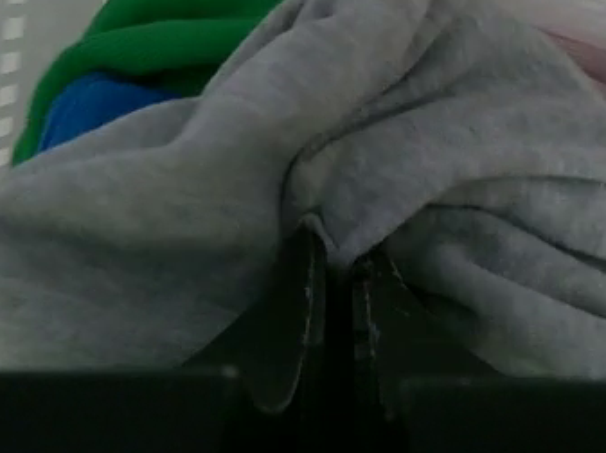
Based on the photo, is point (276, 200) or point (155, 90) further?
point (155, 90)

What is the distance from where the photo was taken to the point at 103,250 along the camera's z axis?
12.1 cm

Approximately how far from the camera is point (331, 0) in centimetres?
13.3

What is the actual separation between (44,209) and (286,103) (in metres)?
0.044

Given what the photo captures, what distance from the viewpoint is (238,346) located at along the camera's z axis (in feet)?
0.284

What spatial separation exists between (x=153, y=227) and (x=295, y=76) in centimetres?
3.6

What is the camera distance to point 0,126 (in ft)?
0.699

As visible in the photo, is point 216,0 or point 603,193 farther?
point 216,0

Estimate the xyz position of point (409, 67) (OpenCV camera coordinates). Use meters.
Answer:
(0.020, -0.031, 0.132)

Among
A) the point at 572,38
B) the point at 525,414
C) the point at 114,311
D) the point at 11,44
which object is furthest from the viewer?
the point at 11,44

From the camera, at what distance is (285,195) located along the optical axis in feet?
0.422

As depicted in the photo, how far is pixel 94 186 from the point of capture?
0.118 m

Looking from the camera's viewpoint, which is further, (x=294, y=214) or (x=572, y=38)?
(x=572, y=38)

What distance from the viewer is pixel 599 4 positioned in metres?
0.130

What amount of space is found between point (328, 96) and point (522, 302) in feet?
0.162

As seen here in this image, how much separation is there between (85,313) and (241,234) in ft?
0.094

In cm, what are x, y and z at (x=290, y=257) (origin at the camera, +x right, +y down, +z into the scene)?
(-0.2, 0.5, 12.1)

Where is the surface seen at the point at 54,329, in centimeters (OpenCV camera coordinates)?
(-4.0, 1.7, 12.0)

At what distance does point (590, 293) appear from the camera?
0.122m

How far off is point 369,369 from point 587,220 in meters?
0.066

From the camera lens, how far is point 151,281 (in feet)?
0.402

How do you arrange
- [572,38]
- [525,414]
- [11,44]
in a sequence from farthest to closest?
[11,44], [572,38], [525,414]
